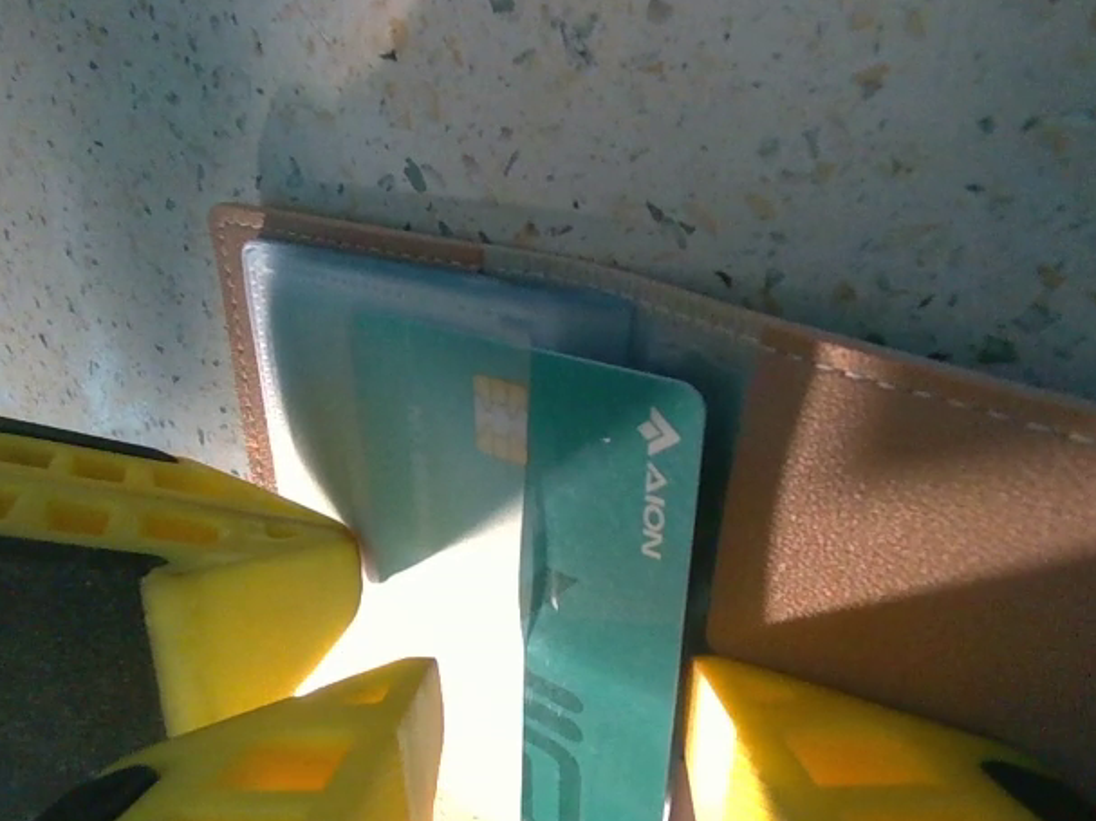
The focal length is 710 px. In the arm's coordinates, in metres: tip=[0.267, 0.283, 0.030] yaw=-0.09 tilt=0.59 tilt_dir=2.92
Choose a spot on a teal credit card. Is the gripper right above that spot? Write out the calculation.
Teal credit card: pixel (614, 432)
Where the gripper would land: (580, 671)
Error right in the picture ≈ 0.005 m
Error up in the picture ≈ 0.038 m
Picture right, in the arm's axes = (cos(yaw), sin(yaw)) = (cos(-0.09), sin(-0.09)) = (0.996, -0.090)
Picture up, in the arm's axes = (-sin(yaw), cos(yaw)) = (0.090, 0.996)
Move = error right * picture right + error up * picture up = 0.005 * (0.996, -0.090) + 0.038 * (0.090, 0.996) = (0.008, 0.037) m
Goal = tip + move = (0.267, 0.283) + (0.008, 0.037) = (0.275, 0.320) m
Length of the move = sqrt(0.008^2 + 0.037^2) = 0.038 m
Lined up (within 0.02 m)? 0.038 >= 0.02, so no
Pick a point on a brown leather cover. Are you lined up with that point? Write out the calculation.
Brown leather cover: pixel (923, 540)
Where the gripper would land: (580, 671)
Error right in the picture ≈ 0.036 m
Error up in the picture ≈ 0.030 m
Picture right, in the arm's axes = (cos(yaw), sin(yaw)) = (cos(-0.09), sin(-0.09)) = (0.996, -0.090)
Picture up, in the arm's axes = (-sin(yaw), cos(yaw)) = (0.090, 0.996)
Move = error right * picture right + error up * picture up = 0.036 * (0.996, -0.090) + 0.030 * (0.090, 0.996) = (0.039, 0.027) m
Goal = tip + move = (0.267, 0.283) + (0.039, 0.027) = (0.306, 0.310) m
Length of the move = sqrt(0.039^2 + 0.027^2) = 0.047 m
Lined up (within 0.02 m)? 0.047 >= 0.02, so no
